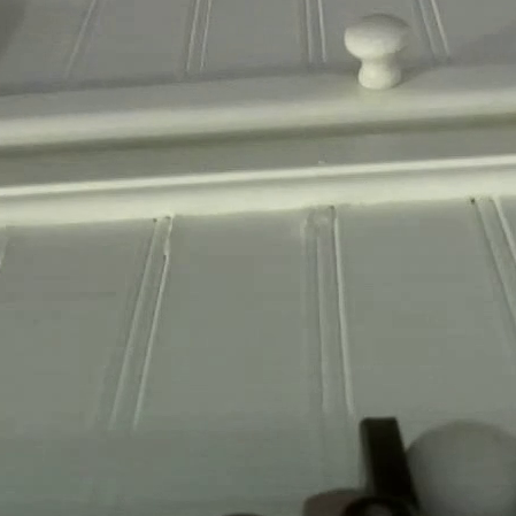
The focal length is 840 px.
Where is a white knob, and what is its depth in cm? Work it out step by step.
Position in the image: (377, 47)
Opposite edges: (376, 15), (376, 90)
Span in the image = 90 − 15 = 75 px
Real span ≈ 2.7 cm
Distance = focal length × real span ÷ span in the image = 840 × 2.7 ÷ 75 = 30.2 cm
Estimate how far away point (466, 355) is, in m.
0.246
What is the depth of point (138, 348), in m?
0.255
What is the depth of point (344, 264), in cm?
27.7
